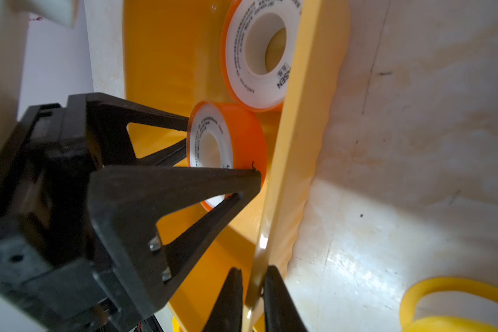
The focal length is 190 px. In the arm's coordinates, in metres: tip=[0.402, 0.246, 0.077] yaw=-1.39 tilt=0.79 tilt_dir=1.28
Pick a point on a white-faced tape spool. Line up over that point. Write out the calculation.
White-faced tape spool: at (256, 18)
Going straight down, the gripper lands at: (254, 278)
Gap right in the image ≈ -0.033 m
Gap up in the image ≈ 0.135 m
Image right, in the arm's axes = (cos(yaw), sin(yaw)) = (cos(-1.39), sin(-1.39)) = (0.180, -0.984)
Image up, in the arm's axes = (-sin(yaw), cos(yaw)) = (0.984, 0.180)
Move = gap right × image right + gap up × image up = -0.033 × (0.180, -0.984) + 0.135 × (0.984, 0.180) = (0.127, 0.057) m
Goal = tip + move = (0.402, 0.246) + (0.127, 0.057) = (0.529, 0.303) m
Distance to move = √(0.127² + 0.057²) = 0.139 m
Lined up to begin with (within 0.02 m)? 0.139 ≥ 0.02, so no
